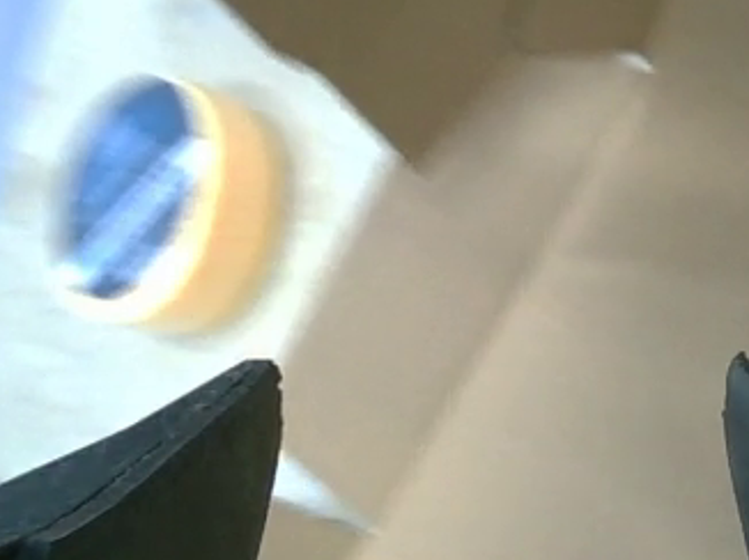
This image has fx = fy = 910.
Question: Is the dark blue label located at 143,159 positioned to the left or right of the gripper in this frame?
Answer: Left.

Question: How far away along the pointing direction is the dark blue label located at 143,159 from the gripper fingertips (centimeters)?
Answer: 19.2cm.

